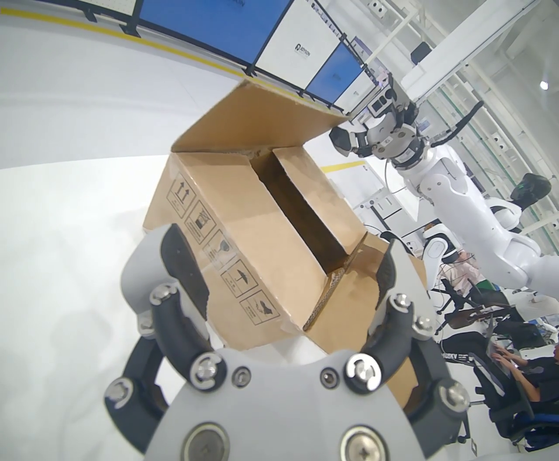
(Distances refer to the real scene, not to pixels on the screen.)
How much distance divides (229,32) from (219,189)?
2.99 metres

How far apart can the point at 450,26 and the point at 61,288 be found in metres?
6.62

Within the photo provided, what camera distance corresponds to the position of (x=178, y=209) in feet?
0.83

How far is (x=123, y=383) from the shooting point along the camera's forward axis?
6.3 cm

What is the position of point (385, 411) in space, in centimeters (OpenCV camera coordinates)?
(2.5, 4.6, 5.0)

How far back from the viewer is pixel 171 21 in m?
1.78

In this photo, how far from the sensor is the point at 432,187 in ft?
1.33

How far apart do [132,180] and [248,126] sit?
246 mm

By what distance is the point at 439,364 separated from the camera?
0.07m

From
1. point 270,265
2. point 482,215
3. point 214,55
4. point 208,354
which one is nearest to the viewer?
point 208,354

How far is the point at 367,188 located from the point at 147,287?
374.7 centimetres

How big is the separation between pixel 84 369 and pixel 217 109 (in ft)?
0.98

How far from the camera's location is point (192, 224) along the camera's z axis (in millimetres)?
250

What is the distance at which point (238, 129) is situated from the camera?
0.23 meters

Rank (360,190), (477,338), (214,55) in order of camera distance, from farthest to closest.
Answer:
(360,190) → (214,55) → (477,338)

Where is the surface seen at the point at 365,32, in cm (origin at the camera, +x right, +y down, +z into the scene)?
(165.6, -410.7, 405.6)

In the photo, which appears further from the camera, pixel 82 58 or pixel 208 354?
pixel 82 58

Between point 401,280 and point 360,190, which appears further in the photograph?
point 360,190

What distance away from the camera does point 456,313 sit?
2210 millimetres

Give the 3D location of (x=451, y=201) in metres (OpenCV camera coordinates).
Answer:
(0.324, -0.057, 0.397)

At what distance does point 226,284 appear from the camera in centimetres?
25.4

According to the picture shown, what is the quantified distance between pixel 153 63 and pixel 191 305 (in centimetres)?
235.2

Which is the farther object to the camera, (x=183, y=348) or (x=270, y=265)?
(x=270, y=265)
